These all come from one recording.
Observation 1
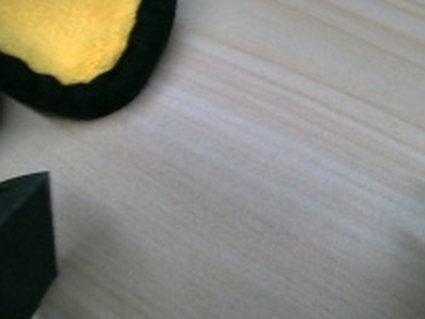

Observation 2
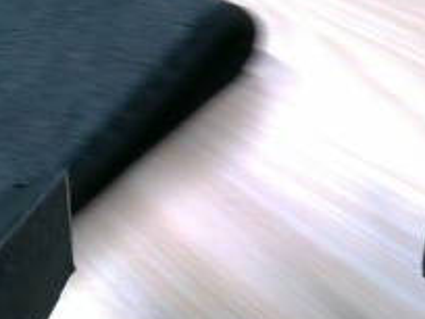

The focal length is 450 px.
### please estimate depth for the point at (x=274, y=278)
About 5.1 inches.

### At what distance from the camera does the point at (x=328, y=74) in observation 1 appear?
About 4.9 inches.

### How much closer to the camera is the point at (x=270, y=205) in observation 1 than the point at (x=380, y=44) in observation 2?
2.5 inches.

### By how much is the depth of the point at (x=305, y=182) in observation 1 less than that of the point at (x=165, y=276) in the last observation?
0.9 inches.

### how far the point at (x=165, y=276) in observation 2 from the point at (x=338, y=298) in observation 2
About 1.9 inches.

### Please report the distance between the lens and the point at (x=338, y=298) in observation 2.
About 4.9 inches.

